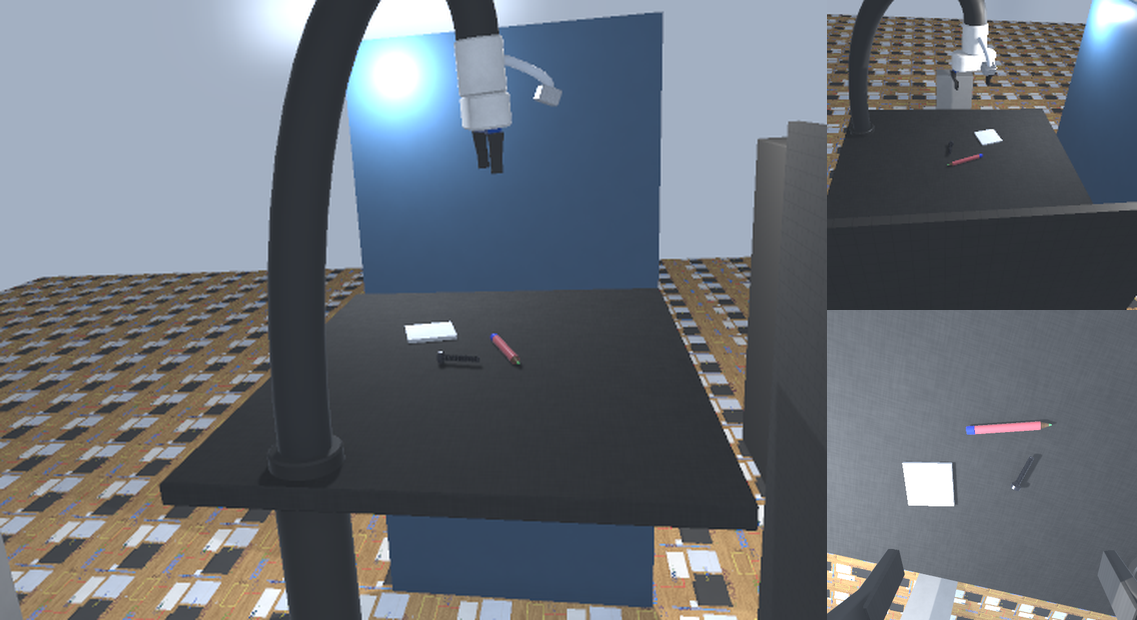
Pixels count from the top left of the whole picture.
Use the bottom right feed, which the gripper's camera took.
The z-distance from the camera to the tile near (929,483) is 42.6 centimetres.
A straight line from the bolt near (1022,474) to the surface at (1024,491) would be 4.3 centimetres long.
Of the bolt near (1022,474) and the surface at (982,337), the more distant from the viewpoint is the bolt near (1022,474).
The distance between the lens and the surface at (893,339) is 35.2 centimetres.
